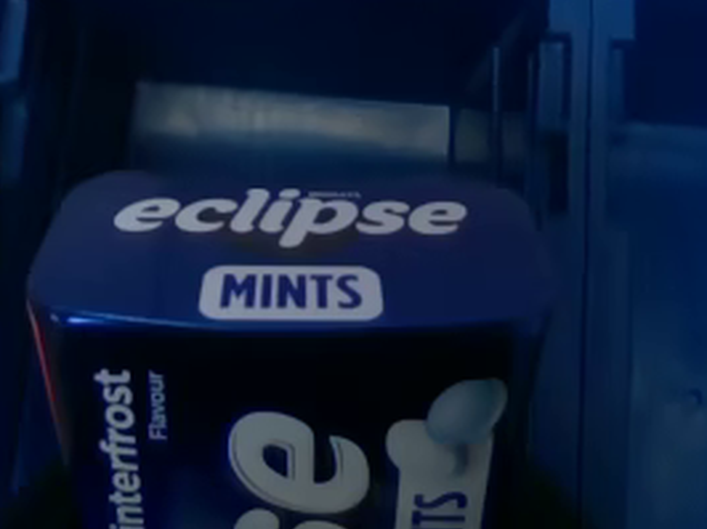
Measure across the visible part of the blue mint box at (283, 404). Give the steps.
Actual size ≈ 3.2 cm
Opposite edges: (57, 404), (511, 404)
Size in pixels = 511 − 57 = 454 px
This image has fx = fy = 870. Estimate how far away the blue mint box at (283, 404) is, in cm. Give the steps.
Depth = focal length × actual size / size in pixels = 870 × 3.2 / 454 = 6.1 cm
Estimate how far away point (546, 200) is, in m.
0.140
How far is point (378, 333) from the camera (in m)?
0.057
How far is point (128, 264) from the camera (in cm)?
6.2
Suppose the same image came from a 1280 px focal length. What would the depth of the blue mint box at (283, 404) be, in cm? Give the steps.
Depth = focal length × actual size / size in pixels = 1280 × 3.2 / 454 = 9.0 cm
